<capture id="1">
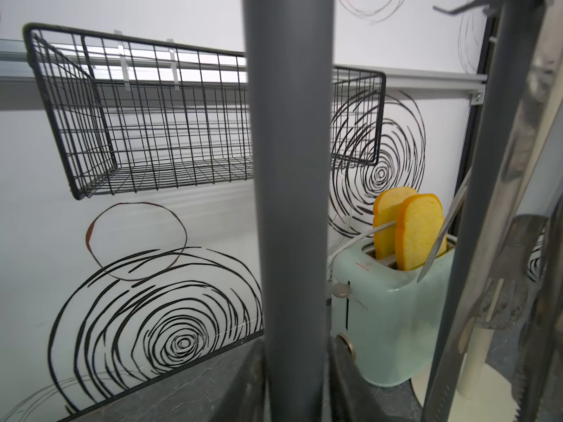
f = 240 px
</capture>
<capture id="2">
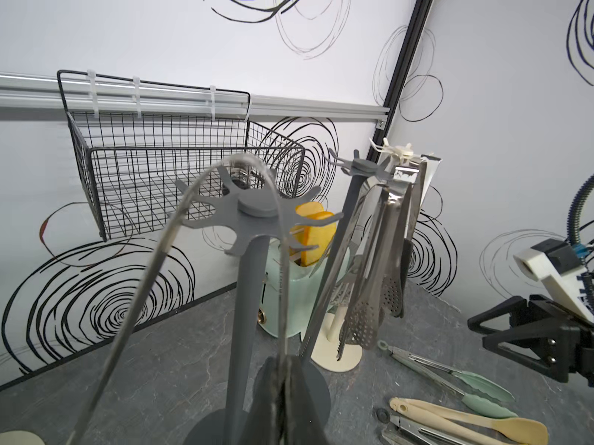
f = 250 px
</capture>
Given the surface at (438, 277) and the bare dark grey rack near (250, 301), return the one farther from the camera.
The surface at (438, 277) is the farther one.

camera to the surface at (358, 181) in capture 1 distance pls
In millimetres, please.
506 millimetres.

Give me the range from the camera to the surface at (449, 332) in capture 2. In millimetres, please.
It's roughly 659 millimetres from the lens.

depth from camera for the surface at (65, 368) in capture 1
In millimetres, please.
Somewhere near 355 millimetres.

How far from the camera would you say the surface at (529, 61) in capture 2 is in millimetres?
Approximately 582 millimetres.

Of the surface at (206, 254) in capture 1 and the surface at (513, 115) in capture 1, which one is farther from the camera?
Farther: the surface at (206, 254) in capture 1

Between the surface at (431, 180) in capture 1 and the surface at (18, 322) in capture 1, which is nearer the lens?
The surface at (18, 322) in capture 1, it seems.

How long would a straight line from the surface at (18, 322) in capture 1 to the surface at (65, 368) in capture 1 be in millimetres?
It comes to 88 millimetres.

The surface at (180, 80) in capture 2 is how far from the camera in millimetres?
Looks like 375 millimetres.

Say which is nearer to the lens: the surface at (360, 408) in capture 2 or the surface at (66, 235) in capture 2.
It looks like the surface at (66, 235) in capture 2 is nearer.

